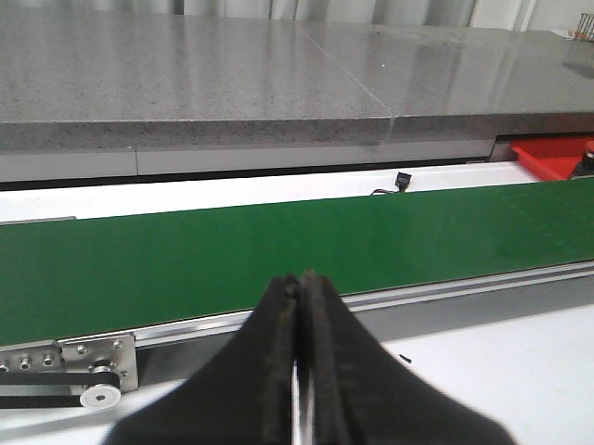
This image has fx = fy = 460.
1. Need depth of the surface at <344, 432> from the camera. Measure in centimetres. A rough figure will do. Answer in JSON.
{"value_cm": 5}
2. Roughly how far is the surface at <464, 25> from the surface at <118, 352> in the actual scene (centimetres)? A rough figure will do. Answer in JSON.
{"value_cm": 131}
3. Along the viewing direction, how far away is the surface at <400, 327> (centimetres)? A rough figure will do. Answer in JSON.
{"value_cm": 48}
